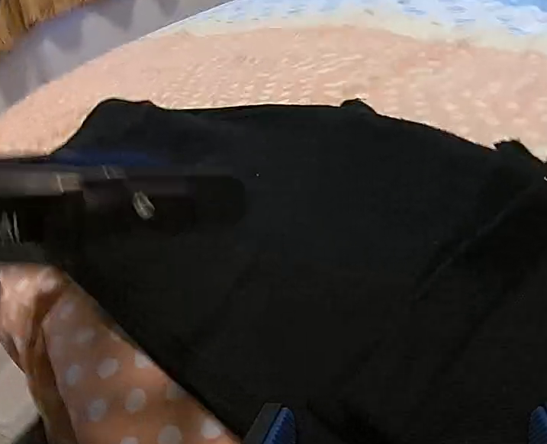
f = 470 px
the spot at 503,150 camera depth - 17.3 cm
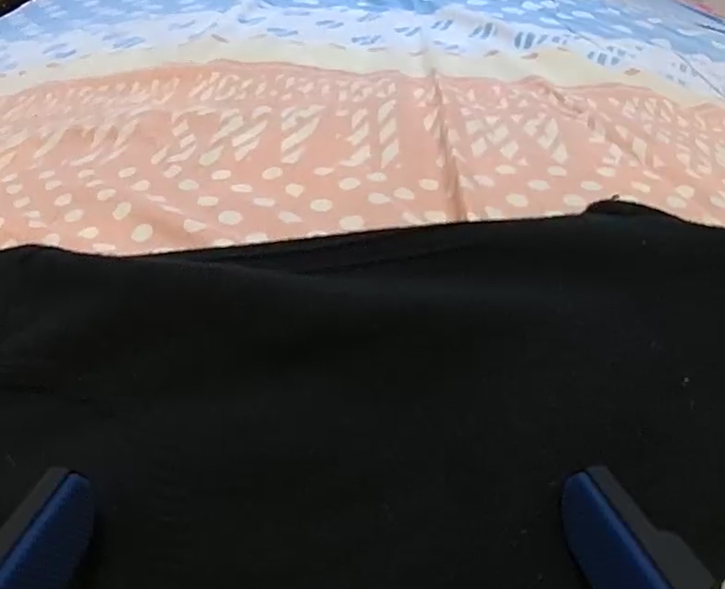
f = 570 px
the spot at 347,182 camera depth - 24.9 cm
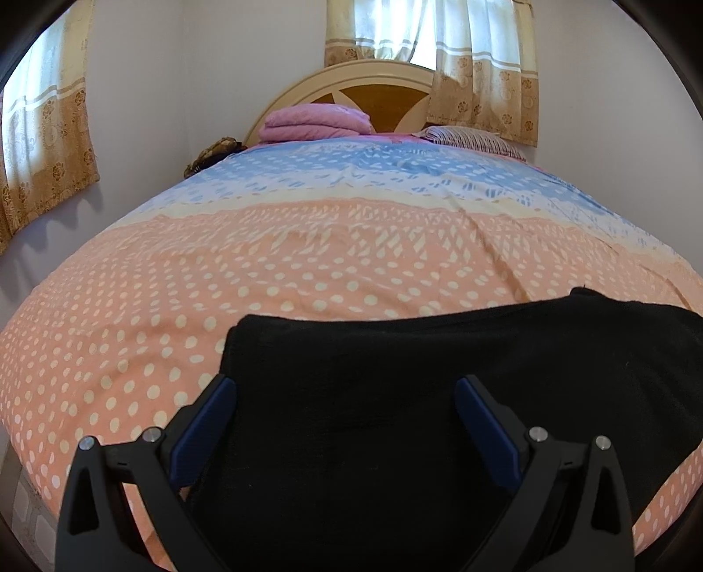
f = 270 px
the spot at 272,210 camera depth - 35.5 cm
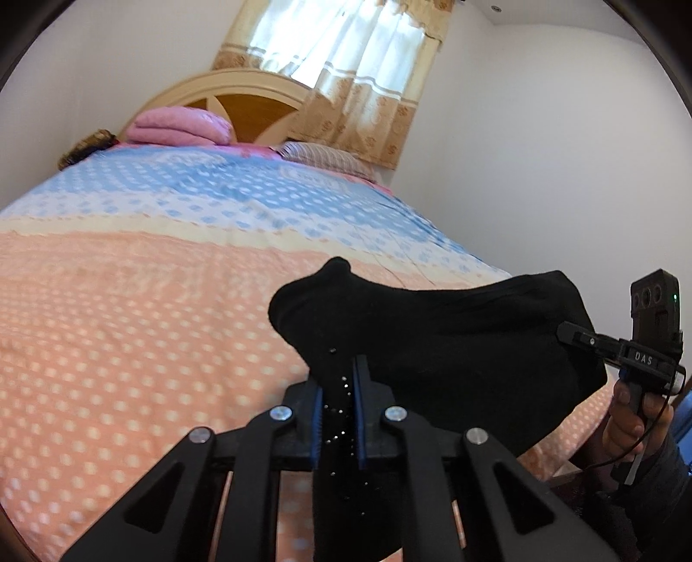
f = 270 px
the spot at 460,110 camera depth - 168.7 cm
